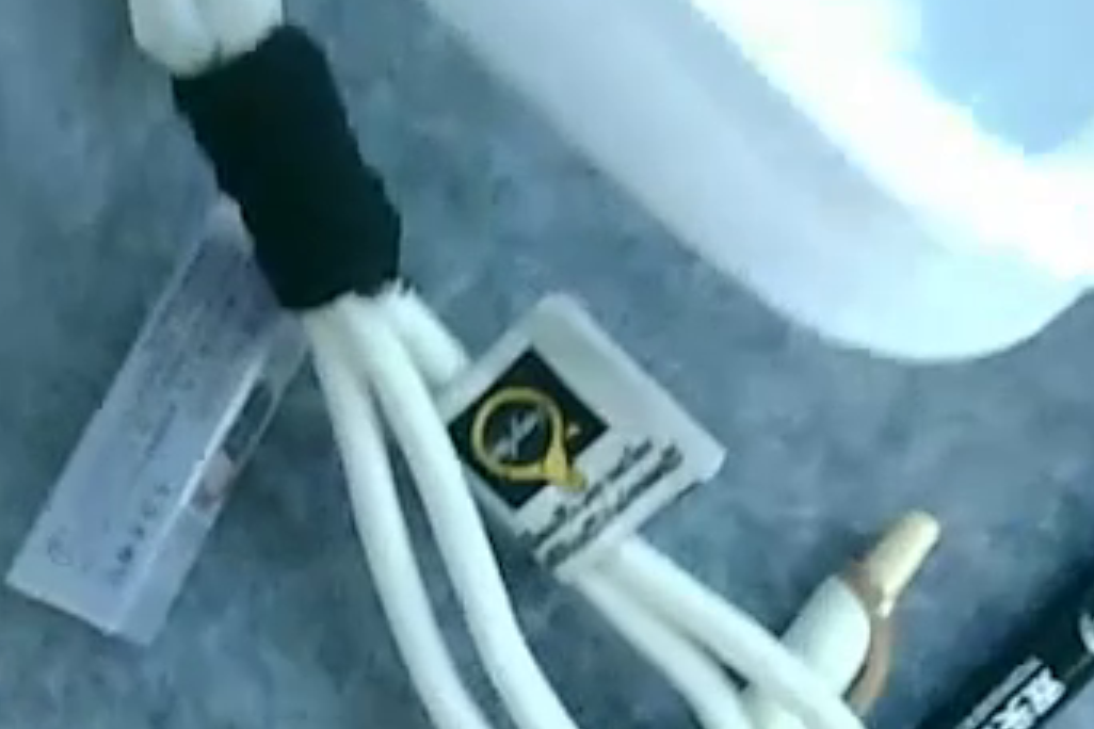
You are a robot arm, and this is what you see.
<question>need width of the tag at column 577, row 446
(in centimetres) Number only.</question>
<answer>2.8</answer>
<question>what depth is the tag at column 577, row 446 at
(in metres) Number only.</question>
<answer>0.171</answer>
